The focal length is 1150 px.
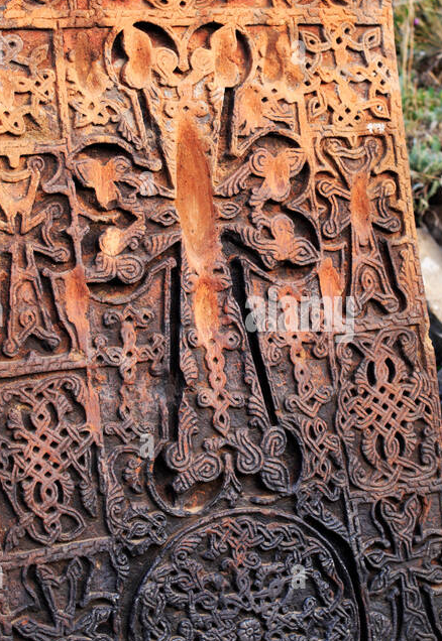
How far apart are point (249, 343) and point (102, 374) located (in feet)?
1.16

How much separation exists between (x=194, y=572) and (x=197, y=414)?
36cm

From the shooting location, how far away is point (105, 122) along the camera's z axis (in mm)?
2574

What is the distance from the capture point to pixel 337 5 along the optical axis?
2791 millimetres

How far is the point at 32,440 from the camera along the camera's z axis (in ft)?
8.06

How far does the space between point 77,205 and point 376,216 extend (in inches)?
28.8

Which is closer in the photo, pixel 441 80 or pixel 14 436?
pixel 14 436

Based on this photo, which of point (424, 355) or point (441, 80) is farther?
point (441, 80)

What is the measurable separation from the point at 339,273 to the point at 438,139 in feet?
8.53

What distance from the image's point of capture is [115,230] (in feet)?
8.45

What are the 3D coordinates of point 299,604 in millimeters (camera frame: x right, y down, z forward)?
(182, 661, 2645)

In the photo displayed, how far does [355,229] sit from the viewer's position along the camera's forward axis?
2764 millimetres

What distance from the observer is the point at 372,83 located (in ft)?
9.16

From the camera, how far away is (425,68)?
587 cm

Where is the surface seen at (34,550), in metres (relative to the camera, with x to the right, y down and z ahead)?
(-0.39, 0.49, 2.44)

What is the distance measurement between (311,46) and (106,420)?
1011 millimetres

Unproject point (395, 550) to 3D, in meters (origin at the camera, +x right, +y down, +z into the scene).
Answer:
(0.42, 0.55, 2.72)

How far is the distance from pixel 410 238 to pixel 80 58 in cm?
89

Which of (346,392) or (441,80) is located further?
(441,80)

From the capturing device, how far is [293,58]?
2.74m

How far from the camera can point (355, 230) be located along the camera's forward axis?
276cm
